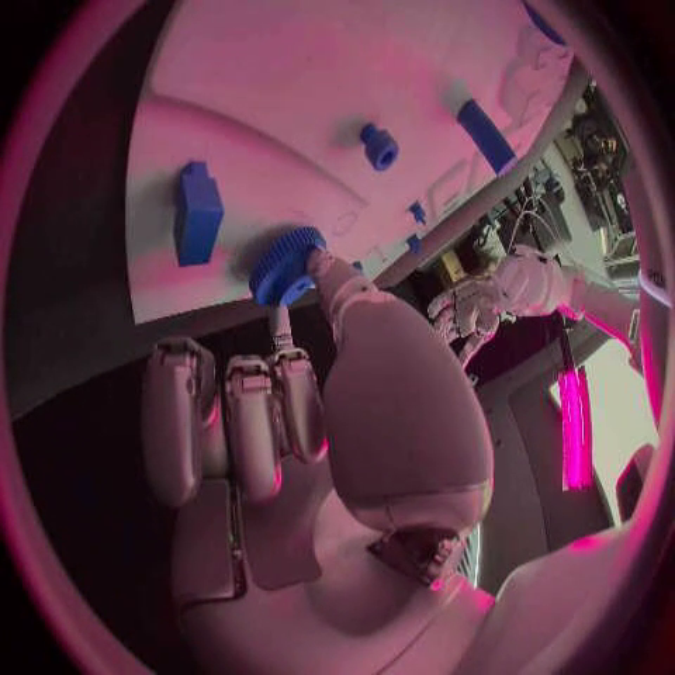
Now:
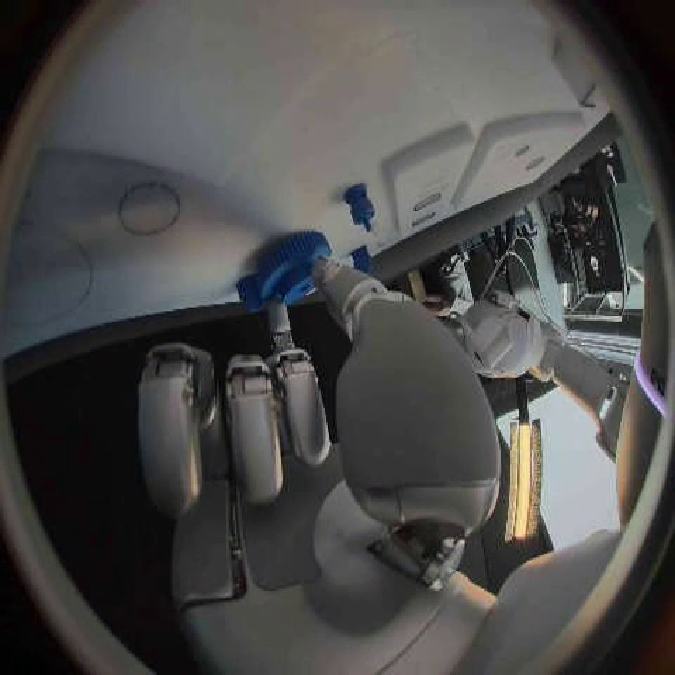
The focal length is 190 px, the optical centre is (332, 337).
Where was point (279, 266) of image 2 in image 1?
moved
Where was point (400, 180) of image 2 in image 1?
[435, 195]
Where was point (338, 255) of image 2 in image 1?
[399, 243]
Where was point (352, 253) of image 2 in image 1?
[407, 240]
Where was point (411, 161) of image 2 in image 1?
[439, 185]
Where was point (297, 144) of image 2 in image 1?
[397, 193]
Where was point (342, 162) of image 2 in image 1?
[410, 195]
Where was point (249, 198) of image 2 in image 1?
[374, 217]
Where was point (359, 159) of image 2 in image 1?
[417, 191]
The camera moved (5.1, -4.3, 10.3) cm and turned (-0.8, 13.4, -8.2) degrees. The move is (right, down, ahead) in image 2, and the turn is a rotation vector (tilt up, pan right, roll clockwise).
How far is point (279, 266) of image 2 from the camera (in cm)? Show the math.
Same point in image 1: it moved, so can't triangulate
Estimated depth ~ 12.2 cm
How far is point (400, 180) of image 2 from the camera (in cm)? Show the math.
Same point in image 1: (435, 195)
Lens distortion: too large to triangulate
Estimated depth ~ 9.0 cm
